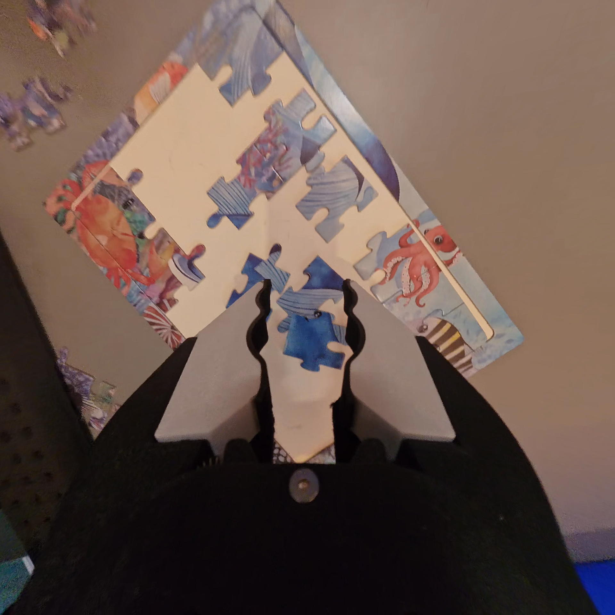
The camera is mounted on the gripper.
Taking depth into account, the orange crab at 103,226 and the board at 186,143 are 90 mm apart.
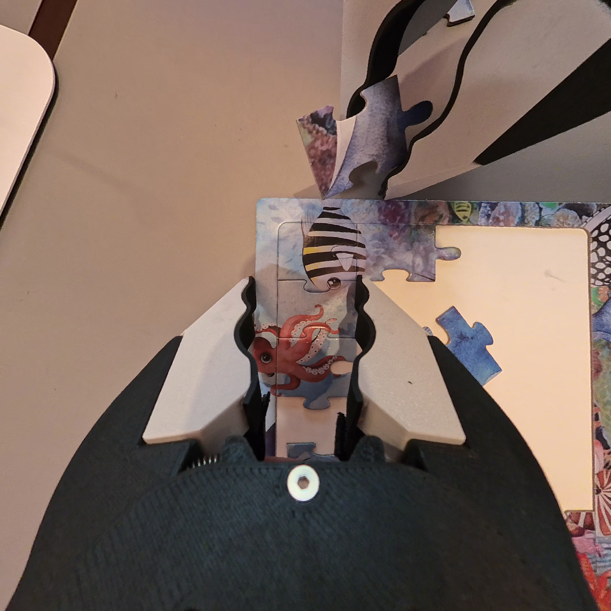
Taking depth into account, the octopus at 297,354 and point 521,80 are 137 mm apart.
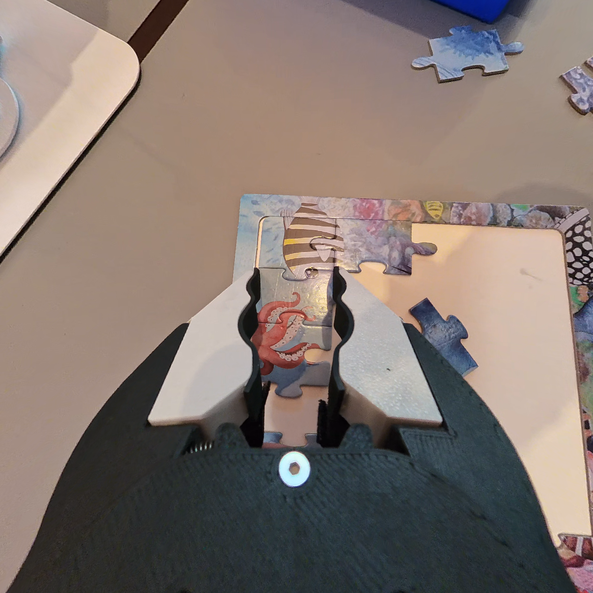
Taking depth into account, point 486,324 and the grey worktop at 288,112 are 186 mm apart.
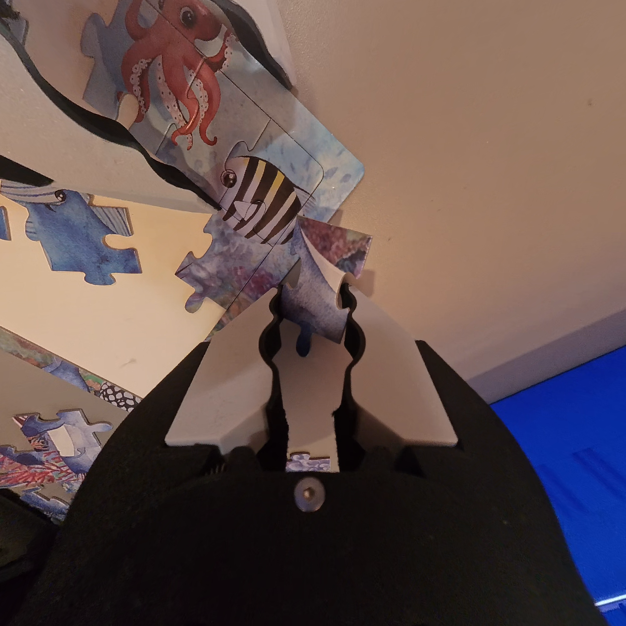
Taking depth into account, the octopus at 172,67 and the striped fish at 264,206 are 66 mm apart.
